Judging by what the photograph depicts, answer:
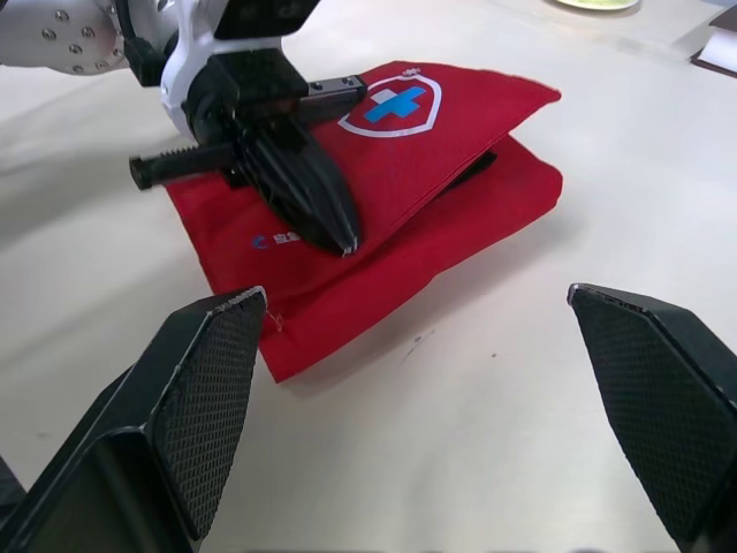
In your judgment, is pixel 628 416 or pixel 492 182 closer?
pixel 628 416

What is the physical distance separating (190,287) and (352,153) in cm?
11.2

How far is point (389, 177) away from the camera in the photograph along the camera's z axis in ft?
0.70

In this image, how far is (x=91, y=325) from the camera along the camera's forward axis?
227mm

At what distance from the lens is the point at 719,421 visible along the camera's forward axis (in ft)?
0.20

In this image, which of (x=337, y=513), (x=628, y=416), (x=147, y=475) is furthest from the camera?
(x=337, y=513)

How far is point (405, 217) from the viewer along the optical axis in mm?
204

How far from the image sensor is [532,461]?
0.19 meters

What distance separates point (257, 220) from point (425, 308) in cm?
9.6

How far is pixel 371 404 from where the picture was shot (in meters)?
0.20

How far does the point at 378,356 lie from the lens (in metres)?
0.22

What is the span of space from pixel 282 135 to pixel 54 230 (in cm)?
16.4

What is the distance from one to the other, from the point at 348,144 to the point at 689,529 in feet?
0.67

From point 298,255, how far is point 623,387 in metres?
0.15

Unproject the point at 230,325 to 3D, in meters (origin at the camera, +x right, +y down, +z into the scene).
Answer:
(-0.025, 0.009, 0.083)

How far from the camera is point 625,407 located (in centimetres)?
8.1

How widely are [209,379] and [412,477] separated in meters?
0.14

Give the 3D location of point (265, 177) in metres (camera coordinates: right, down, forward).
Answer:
(-0.047, -0.045, 0.204)

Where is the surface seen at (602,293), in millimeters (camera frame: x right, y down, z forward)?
(47, 3, 90)

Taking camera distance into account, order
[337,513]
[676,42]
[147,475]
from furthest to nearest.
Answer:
1. [676,42]
2. [337,513]
3. [147,475]

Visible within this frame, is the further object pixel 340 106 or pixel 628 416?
pixel 340 106

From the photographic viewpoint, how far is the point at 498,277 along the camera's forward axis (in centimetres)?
25.3

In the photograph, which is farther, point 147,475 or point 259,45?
point 259,45
